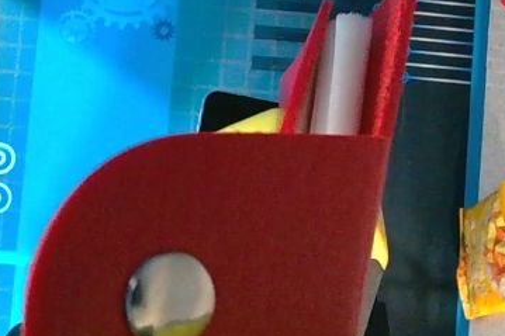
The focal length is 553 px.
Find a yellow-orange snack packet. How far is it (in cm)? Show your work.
Location: (497, 252)
Edges: (476, 204), (503, 312)
Apparent size = sqrt((503 - 476)^2 + (312 - 204)^2) = 111 px
Actual size ≈ 12.1 cm
Depth = focal length * actual size / apparent size = 553 * 12.1 / 111 = 60.3 cm
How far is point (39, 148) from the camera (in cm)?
74.7
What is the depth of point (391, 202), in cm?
75.7
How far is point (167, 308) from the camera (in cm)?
6.3
